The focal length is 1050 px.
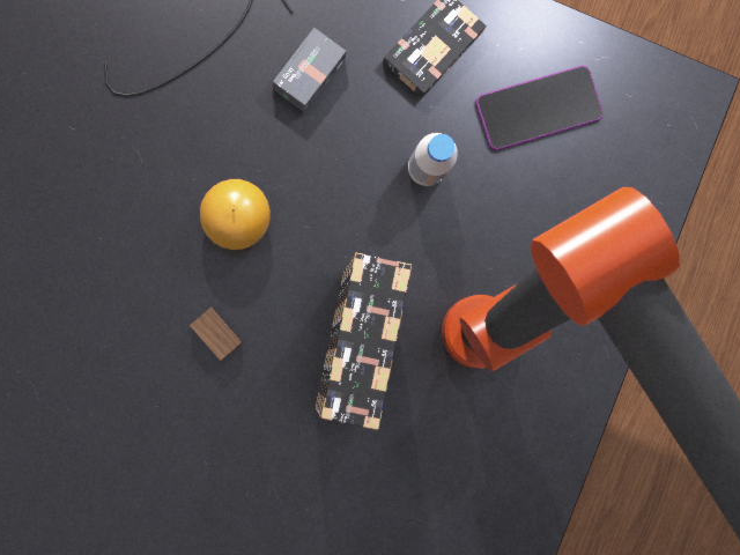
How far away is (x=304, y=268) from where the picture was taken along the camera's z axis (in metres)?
1.294

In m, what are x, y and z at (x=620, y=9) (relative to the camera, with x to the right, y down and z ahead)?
(0.487, -0.522, 2.058)

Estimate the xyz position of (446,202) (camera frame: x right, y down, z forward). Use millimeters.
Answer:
(96, -93, 1315)

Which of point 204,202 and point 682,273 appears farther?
point 682,273

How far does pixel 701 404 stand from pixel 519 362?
593 millimetres

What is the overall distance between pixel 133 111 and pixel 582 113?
56.2 centimetres

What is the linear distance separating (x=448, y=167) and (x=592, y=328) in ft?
0.931

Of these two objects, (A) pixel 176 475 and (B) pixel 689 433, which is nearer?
(B) pixel 689 433

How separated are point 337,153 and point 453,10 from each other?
22.9cm

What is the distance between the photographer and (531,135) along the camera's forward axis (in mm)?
1322

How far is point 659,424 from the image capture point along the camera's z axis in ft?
6.555

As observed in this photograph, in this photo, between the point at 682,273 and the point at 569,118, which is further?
the point at 682,273

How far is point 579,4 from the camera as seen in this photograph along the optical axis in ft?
6.736

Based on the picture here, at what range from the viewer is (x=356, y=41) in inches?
52.07

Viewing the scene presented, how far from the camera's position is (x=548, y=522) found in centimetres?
129.3

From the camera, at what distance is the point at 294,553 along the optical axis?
126.5cm

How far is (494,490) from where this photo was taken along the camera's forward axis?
1290mm
